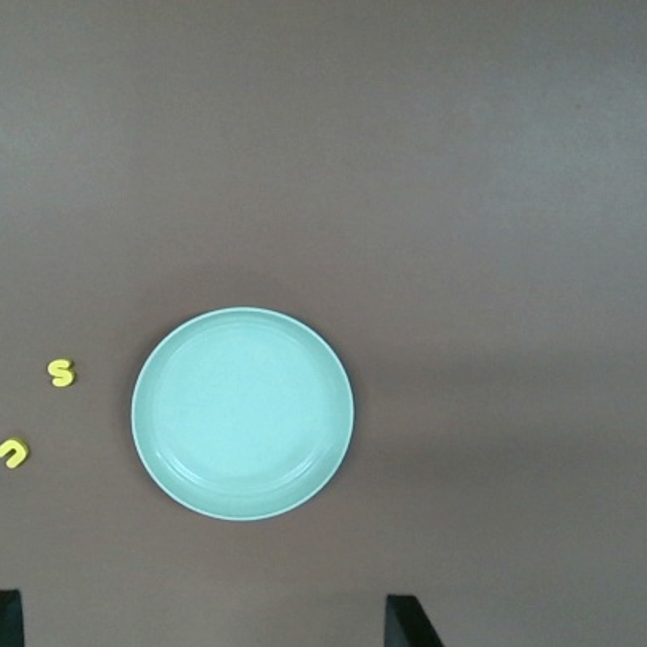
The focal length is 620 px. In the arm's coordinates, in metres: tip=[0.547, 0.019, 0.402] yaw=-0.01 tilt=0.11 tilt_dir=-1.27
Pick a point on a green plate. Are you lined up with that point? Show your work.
Green plate: pixel (242, 414)
Where the gripper would land: (218, 352)
Error right in the image ~ 0.022 m
Error up in the image ~ -0.058 m
Image right, in the arm's axes = (cos(yaw), sin(yaw)) = (cos(-0.01), sin(-0.01)) = (1.000, -0.010)
Image up, in the arm's axes = (-sin(yaw), cos(yaw)) = (0.010, 1.000)
Move = error right * image right + error up * image up = 0.022 * (1.000, -0.010) + (-0.058) * (0.010, 1.000) = (0.021, -0.058) m
Goal = tip + move = (0.547, 0.019) + (0.021, -0.058) = (0.568, -0.039) m
Distance to move = sqrt(0.021**2 + (-0.058)**2) = 0.062 m
Lined up (within 0.02 m)? 0.062 >= 0.02, so no
